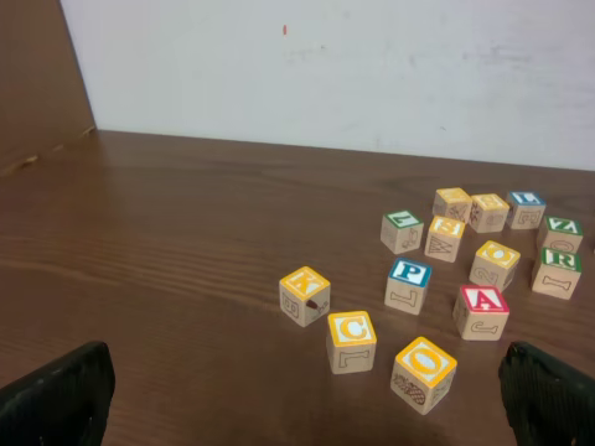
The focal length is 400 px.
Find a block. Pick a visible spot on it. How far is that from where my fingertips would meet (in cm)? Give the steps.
Where the fingertips would meet: pixel (300, 365), depth: about 9.5 cm
Block: pixel (484, 309), depth: about 29.3 cm
Ahead = object depth - fingertip depth = 29.3 - 9.5 = 19.8 cm
Right of the fingertips: about 13.2 cm
Down from the fingertips: about 2.9 cm
Distance = sqrt(ahead^2 + right^2 + down^2) = sqrt(19.8^2 + 13.2^2 + 2.9^2) = 24.0 cm
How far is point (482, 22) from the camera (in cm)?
49.7
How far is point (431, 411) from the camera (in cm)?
25.8
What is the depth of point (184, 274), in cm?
37.5
